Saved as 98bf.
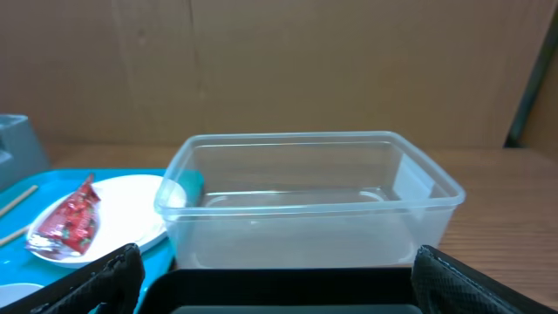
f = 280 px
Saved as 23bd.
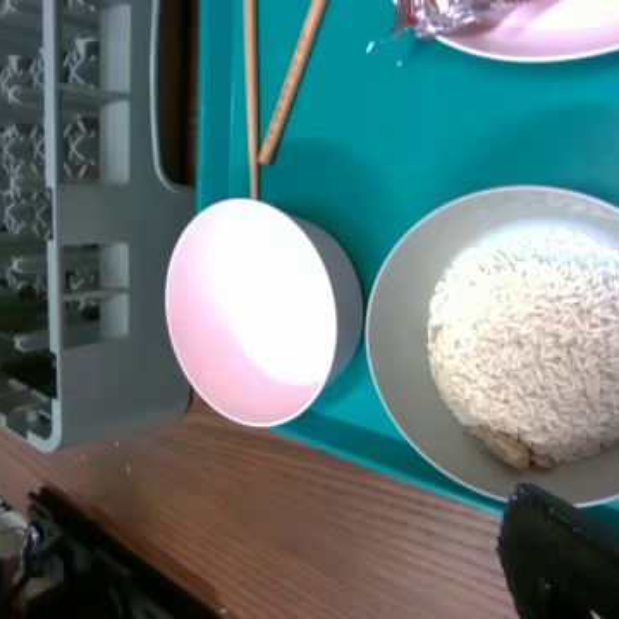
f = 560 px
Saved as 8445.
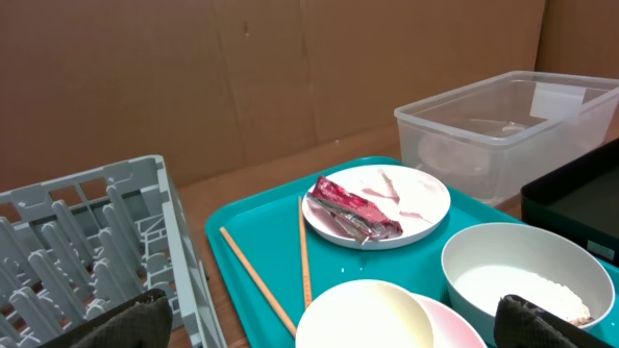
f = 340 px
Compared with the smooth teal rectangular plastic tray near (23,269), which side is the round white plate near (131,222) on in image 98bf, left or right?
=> right
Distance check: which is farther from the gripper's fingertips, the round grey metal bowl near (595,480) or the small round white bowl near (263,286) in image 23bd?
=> small round white bowl
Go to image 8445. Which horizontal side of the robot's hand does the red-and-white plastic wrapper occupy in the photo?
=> right
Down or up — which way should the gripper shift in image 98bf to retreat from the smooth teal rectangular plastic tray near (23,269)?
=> up
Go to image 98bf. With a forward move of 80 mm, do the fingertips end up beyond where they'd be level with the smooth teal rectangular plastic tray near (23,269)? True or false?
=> False
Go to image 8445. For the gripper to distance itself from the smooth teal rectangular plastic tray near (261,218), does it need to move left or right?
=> right
